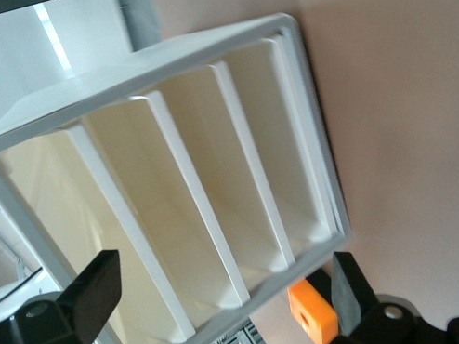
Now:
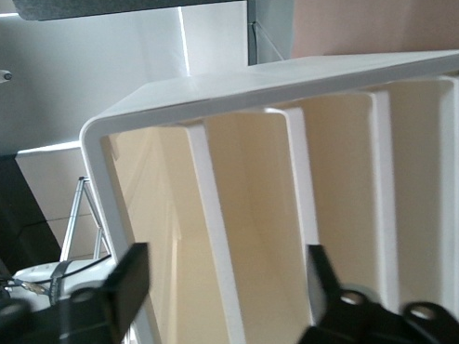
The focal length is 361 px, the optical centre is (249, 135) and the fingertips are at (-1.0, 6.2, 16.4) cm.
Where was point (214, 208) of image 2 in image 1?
[115, 196]
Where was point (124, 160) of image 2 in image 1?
[19, 172]
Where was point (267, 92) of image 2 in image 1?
[126, 84]
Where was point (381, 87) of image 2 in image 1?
[218, 59]
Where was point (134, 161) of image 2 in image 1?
[31, 170]
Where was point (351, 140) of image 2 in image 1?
[212, 105]
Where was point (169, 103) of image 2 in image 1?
[44, 114]
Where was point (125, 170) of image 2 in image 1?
[24, 180]
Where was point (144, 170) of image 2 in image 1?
[44, 178]
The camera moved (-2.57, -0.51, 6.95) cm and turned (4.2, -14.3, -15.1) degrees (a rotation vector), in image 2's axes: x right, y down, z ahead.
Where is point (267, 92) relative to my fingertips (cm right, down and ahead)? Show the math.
Same point in image 1: (126, 84)
Lens distortion: small
Without the rotation = (126, 84) rotated by (-4.2, 14.3, 15.1) degrees = (233, 95)
Shift in x = 233 − 267 = -34 px
Pixels from centre = 233 − 249 = -16 px
Depth = (focal length × move right − pixels from centre × move ahead) ÷ shift = (361 × (-2.57) − (-16) × 6.95) ÷ (-34) = (-927.77 − (-111.2)) ÷ (-34) = -816.57 ÷ (-34) = 24.0 cm
Right of the camera = (x − centre x) × depth ÷ focal length = (267 − 249) × 24.0 ÷ 361 = 1.2 cm
Down from the camera = (y − centre y) × depth ÷ focal length = (92 − 135) × 24.0 ÷ 361 = -2.9 cm
Offset = (right, down, depth) − fingertips = (1.2, -2.9, 24.0) − (-1.0, 6.2, 16.4) = (2.2, -9.1, 7.6) cm
Between the fingers? no
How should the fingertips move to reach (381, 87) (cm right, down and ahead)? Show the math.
Same point in image 1: (218, 59)
Lens distortion: small
Without the rotation = (218, 59) rotated by (-4.2, 14.3, 15.1) degrees = (325, 92)
Shift in x = 325 − 381 = -56 px
Pixels from centre = 325 − 249 = 76 px
Depth = (focal length × move right − pixels from centre × move ahead) ÷ shift = (361 × (-2.57) − 76 × 6.95) ÷ (-56) = (-927.77 − 528.2) ÷ (-56) = -1455.97 ÷ (-56) = 26.0 cm
Right of the camera = (x − centre x) × depth ÷ focal length = (381 − 249) × 26.0 ÷ 361 = 9.5 cm
Down from the camera = (y − centre y) × depth ÷ focal length = (87 − 135) × 26.0 ÷ 361 = -3.5 cm
Offset = (right, down, depth) − fingertips = (9.5, -3.5, 26.0) − (-1.0, 6.2, 16.4) = (10.5, -9.7, 9.6) cm
Between the fingers? no
